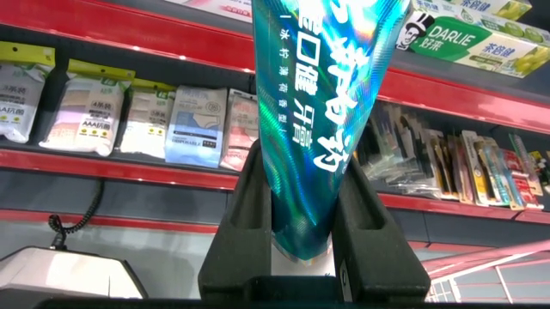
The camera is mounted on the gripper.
Question: Please tell me the depth of pixel (247, 87) as seen from the camera. I need it in cm. Format: JSON
Answer: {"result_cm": 78.4}

Question: Based on this photo, what's the distance between pixel (171, 177) and pixel (247, 87) (cm)? Format: JSON
Answer: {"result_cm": 32.3}

Question: How far is pixel (503, 182) located from pixel (33, 222) (cm)? Format: JSON
Answer: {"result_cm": 154.0}

